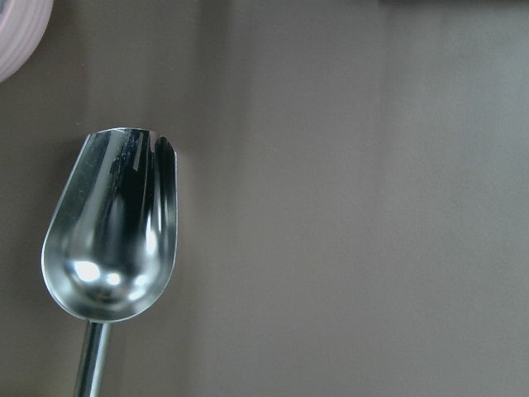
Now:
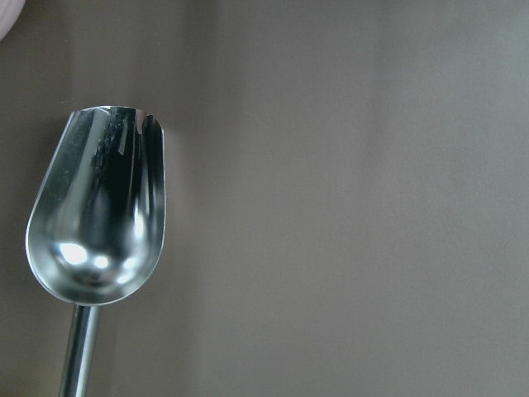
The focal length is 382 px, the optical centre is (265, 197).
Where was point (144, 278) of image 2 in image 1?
[155, 295]
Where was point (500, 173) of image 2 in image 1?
[499, 195]
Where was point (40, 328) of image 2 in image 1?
[51, 342]
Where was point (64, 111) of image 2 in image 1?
[79, 132]
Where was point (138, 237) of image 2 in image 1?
[149, 254]
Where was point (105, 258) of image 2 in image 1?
[117, 275]
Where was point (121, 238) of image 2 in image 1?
[133, 255]
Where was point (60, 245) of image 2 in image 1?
[74, 263]
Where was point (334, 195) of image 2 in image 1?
[339, 215]
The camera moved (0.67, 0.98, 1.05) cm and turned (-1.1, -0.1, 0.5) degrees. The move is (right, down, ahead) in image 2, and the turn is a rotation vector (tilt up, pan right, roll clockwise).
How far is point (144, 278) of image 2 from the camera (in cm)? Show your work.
In image 1: (155, 295)
Lens distortion: small
Corrected for the turn = (155, 295) rotated by (1.1, 0.1, -0.5) degrees = (157, 288)
Disparity in x = 157 − 144 = 13 px
Pixels from centre = 157 − 265 = -108 px
Depth = (focal length × move right − pixels from centre × move ahead) ÷ disparity = (382 × 0.67 − (-108) × 1.05) ÷ 13 = (255.94 − (-113.4)) ÷ 13 = 369.34 ÷ 13 = 28.4 cm
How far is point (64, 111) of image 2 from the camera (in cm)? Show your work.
In image 1: (79, 132)
Lens distortion: small
Corrected for the turn = (79, 132) rotated by (1.1, 0.1, -0.5) degrees = (79, 126)
Disparity in x = 79 − 64 = 15 px
Pixels from centre = 79 − 265 = -186 px
Depth = (focal length × move right − pixels from centre × move ahead) ÷ disparity = (382 × 0.67 − (-186) × 1.05) ÷ 15 = (255.94 − (-195.3)) ÷ 15 = 451.24 ÷ 15 = 30.1 cm
